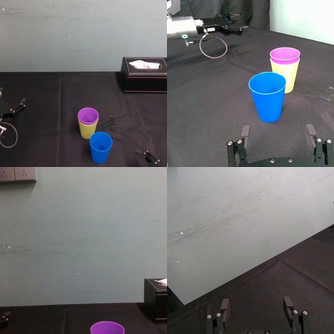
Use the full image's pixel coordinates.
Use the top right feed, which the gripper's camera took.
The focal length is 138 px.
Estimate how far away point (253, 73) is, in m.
0.406
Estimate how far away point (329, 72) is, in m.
0.391
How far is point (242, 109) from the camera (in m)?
0.294
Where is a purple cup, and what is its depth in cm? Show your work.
Location: (285, 55)
Edge pixels: (270, 55), (299, 55)
Size in the image = 299 - 270 = 29 px
Actual size ≈ 6.2 cm
Depth = focal length * actual size / size in the image = 138 * 6.2 / 29 = 29.5 cm
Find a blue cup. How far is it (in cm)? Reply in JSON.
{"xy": [268, 95], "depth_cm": 20.7}
